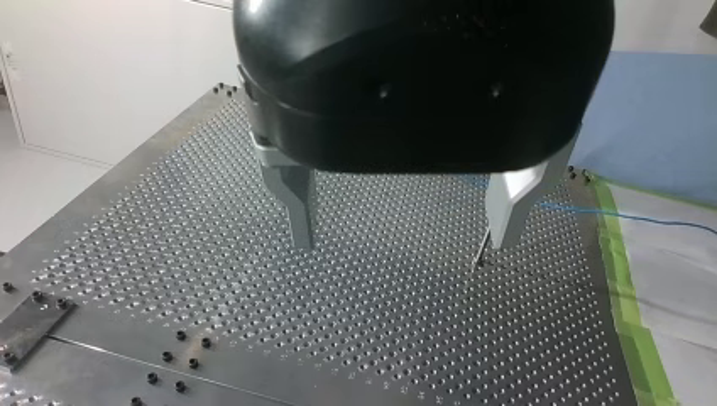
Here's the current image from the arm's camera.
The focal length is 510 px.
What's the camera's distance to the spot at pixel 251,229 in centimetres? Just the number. 75.2
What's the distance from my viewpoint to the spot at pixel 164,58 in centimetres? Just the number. 163.0
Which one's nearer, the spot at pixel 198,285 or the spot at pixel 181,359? spot at pixel 181,359
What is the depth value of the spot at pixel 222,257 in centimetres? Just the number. 69.4
